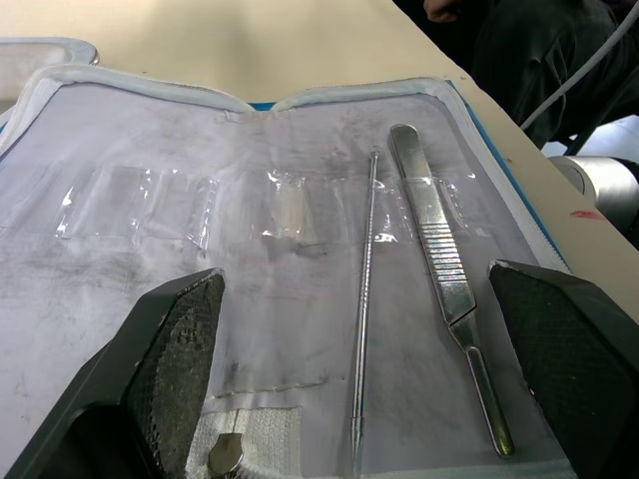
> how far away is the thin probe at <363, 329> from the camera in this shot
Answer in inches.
about 3.6 inches
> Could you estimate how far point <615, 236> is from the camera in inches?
about 4.4 inches
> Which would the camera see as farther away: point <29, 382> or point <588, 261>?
point <588, 261>
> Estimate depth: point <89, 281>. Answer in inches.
about 4.0 inches
